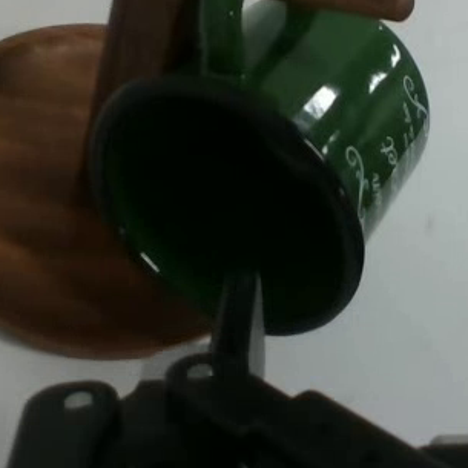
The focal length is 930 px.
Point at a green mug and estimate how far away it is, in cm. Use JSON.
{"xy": [220, 186], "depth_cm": 31.5}
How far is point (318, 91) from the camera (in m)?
0.258
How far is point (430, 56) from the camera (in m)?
0.473
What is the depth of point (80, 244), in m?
0.341
